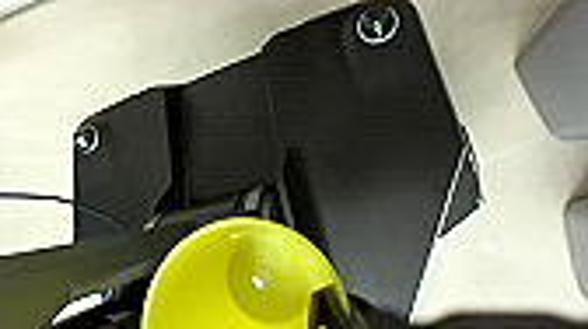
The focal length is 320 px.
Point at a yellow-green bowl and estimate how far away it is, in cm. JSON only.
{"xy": [232, 285], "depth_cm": 16.9}
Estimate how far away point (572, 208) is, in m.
0.568
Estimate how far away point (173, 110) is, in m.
0.566
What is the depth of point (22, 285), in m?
0.152
